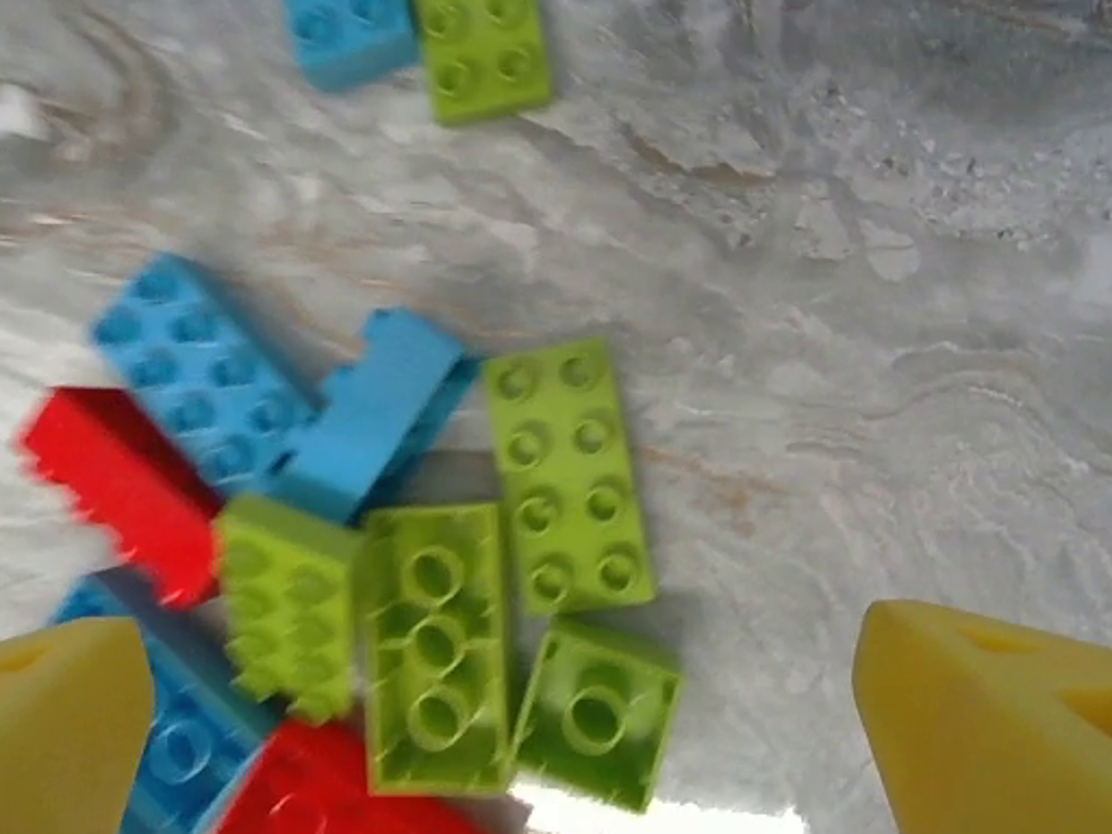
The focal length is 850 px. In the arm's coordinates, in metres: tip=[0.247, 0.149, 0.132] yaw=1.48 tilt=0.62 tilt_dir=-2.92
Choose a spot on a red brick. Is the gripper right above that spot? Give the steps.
Red brick: pixel (120, 481)
Going straight down, the gripper lands at: (602, 542)
Gap right in the picture ≈ -0.113 m
Gap up in the picture ≈ 0.017 m
Picture right, in the arm's axes = (cos(yaw), sin(yaw)) = (cos(1.48), sin(1.48)) = (0.091, 0.996)
Picture up, in the arm's axes = (-sin(yaw), cos(yaw)) = (-0.996, 0.091)
Move = gap right × picture right + gap up × picture up = -0.113 × (0.091, 0.996) + 0.017 × (-0.996, 0.091) = (-0.027, -0.111) m
Goal = tip + move = (0.247, 0.149) + (-0.027, -0.111) = (0.220, 0.038) m
Length of the move = √((-0.027)² + (-0.111)²) = 0.114 m
Lined up (within 0.02 m)? 0.114 ≥ 0.02, so no
